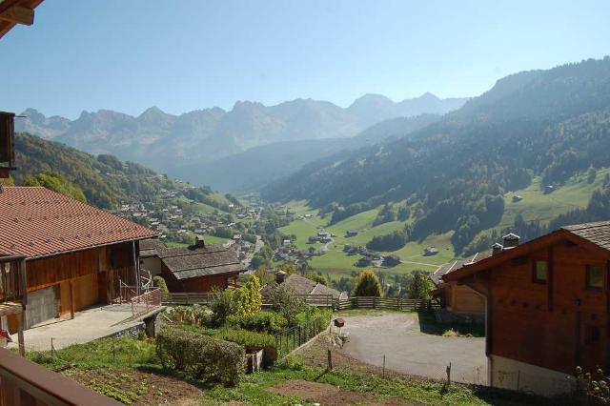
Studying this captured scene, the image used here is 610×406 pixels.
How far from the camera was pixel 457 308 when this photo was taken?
38.5 m

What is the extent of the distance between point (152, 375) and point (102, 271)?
10813 millimetres

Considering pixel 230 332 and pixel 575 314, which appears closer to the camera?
pixel 575 314

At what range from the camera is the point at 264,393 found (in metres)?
16.2

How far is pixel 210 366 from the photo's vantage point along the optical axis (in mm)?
16859

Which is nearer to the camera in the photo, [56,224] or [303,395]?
[303,395]

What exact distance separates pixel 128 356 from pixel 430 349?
49.3ft

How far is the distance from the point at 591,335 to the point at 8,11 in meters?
18.9

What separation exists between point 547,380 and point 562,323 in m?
2.18

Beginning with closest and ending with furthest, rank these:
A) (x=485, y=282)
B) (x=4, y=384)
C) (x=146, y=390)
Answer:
(x=4, y=384)
(x=146, y=390)
(x=485, y=282)

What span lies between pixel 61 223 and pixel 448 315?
26642 mm

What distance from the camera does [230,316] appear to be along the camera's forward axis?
26.4m

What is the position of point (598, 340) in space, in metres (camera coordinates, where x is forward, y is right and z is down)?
(17.41, 9.76, 4.58)

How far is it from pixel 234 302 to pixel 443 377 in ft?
38.6

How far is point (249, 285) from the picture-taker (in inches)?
1197

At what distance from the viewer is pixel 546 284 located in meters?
18.7

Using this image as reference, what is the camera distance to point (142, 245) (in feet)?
162

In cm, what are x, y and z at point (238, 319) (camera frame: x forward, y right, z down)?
(2583, -327, 577)

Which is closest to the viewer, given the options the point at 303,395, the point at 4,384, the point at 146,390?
the point at 4,384

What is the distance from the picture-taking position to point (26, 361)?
283 cm

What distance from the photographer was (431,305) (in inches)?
1631

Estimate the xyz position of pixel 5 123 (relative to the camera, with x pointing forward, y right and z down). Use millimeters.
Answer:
(13031, -7470, -1983)

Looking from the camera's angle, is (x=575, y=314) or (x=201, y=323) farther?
(x=201, y=323)
